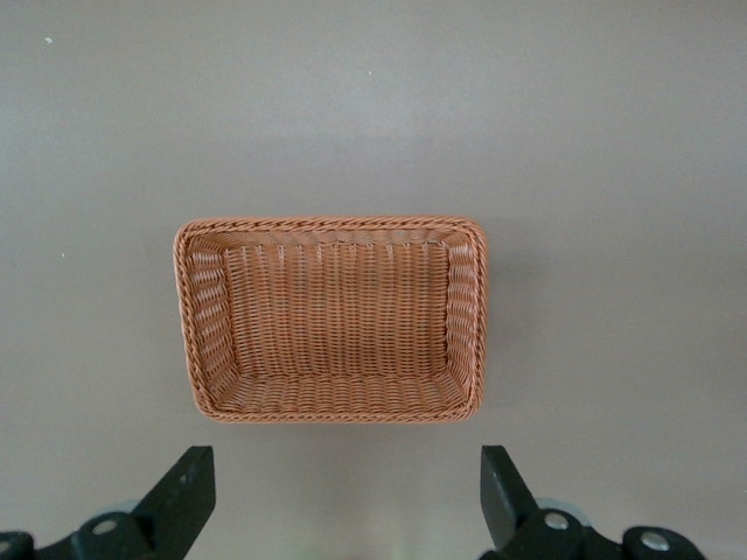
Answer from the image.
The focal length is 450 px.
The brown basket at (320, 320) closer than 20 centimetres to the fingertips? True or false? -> False.
